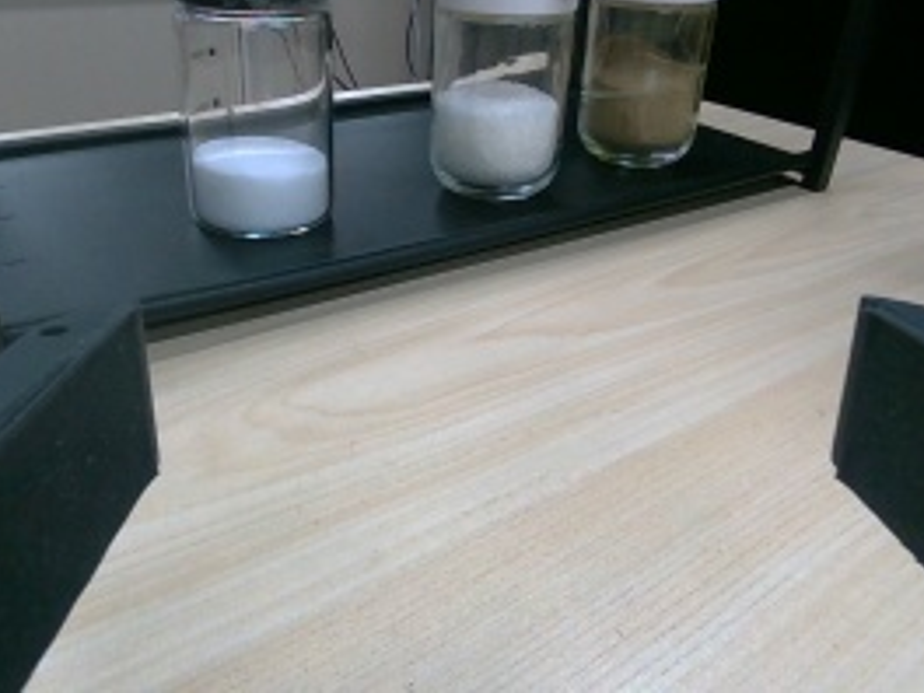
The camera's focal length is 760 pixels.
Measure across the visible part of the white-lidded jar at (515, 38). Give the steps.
Physical size ≈ 5.6 cm
Edges: (437, 36), (573, 41)
Size in pixels = √((573 - 437)² + (41 - 36)²) = 136 px
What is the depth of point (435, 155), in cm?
34.4
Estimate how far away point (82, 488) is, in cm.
7.9
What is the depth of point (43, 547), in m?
0.072
